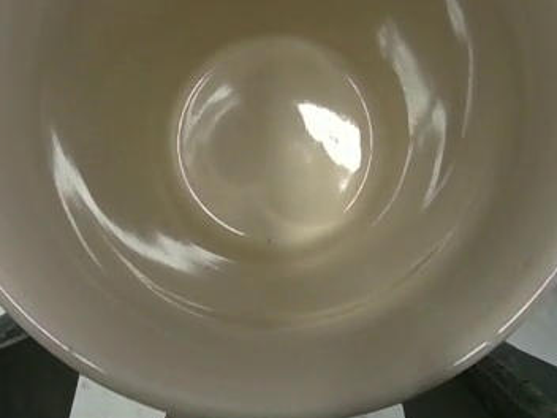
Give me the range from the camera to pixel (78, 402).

22.4 centimeters

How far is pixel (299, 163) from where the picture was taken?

15.7 centimeters

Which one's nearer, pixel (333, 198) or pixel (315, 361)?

Pixel (315, 361)

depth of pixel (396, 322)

10.0 centimeters

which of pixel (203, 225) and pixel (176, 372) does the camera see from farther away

Pixel (203, 225)

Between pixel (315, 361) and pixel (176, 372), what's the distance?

2.0 centimeters

